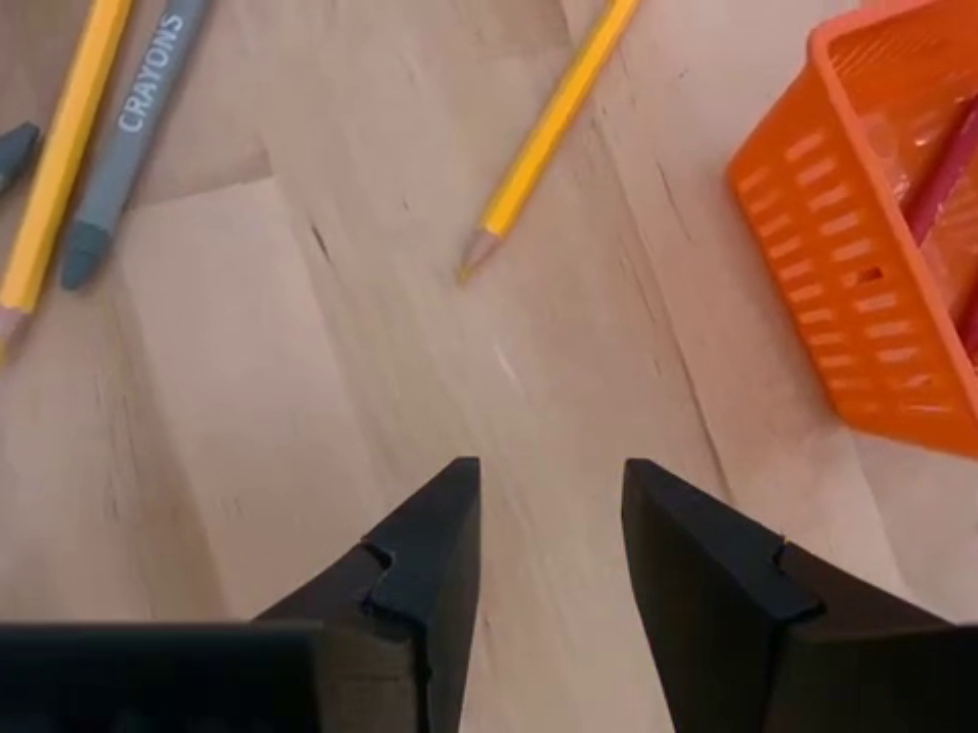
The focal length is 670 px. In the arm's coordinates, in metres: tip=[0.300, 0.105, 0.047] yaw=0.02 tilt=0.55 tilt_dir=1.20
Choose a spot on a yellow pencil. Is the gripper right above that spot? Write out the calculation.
Yellow pencil: at (74, 125)
Where the gripper would land: (483, 477)
Gap right in the picture ≈ -0.098 m
Gap up in the picture ≈ 0.080 m
Picture right, in the arm's axes = (cos(yaw), sin(yaw)) = (cos(0.02), sin(0.02)) = (1.000, 0.020)
Picture up, in the arm's axes = (-sin(yaw), cos(yaw)) = (-0.020, 1.000)
Move = gap right * picture right + gap up * picture up = -0.098 * (1.000, 0.020) + 0.080 * (-0.020, 1.000) = (-0.100, 0.078) m
New position = tip + move = (0.300, 0.105) + (-0.100, 0.078) = (0.200, 0.183) m
Length of the move = sqrt((-0.100)^2 + 0.078^2) = 0.127 m
Lined up (within 0.02 m)? 0.127 >= 0.02, so no
